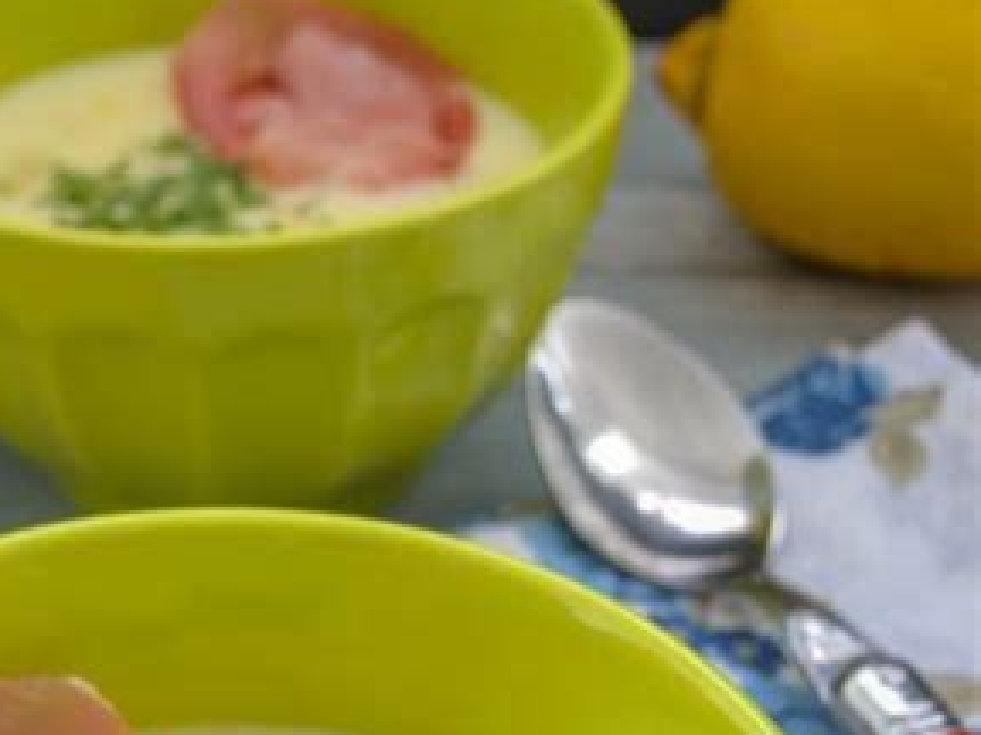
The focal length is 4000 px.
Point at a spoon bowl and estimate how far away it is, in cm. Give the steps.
Pixel: (648, 450)
Endpoints: (550, 318), (740, 576)
Size in pixels = √((740 - 550)² + (576 - 318)²) = 320 px
Physical size ≈ 4.3 cm
Distance from the camera = focal length · physical size / size in pixels = 4000 · 4.3 / 320 = 53.8 cm
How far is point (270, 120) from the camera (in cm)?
56.5
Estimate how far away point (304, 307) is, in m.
0.504
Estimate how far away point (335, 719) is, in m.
0.458
